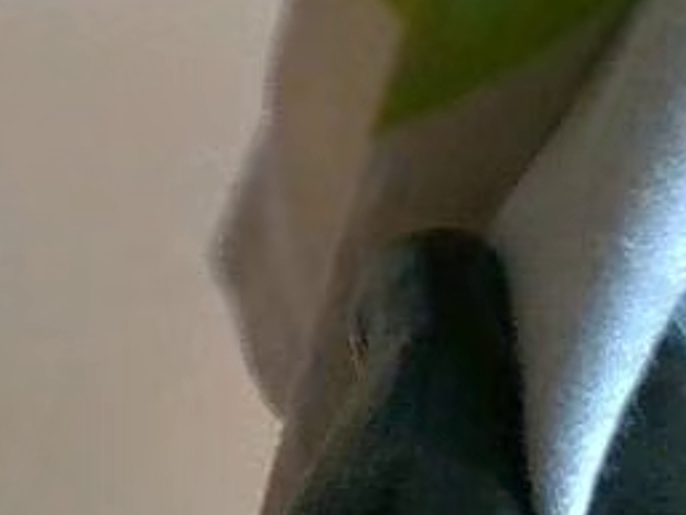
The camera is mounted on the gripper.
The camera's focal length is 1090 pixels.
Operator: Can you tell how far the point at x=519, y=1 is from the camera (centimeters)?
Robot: 8.2
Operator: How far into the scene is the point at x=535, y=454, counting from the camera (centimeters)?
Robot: 6.3
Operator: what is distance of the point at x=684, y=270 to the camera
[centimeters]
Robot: 6.4
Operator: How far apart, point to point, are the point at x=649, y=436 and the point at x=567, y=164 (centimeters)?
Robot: 1.9
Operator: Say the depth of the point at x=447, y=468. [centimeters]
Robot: 6.1
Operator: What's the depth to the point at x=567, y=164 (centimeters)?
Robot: 7.1
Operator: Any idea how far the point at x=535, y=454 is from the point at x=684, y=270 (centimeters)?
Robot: 1.4
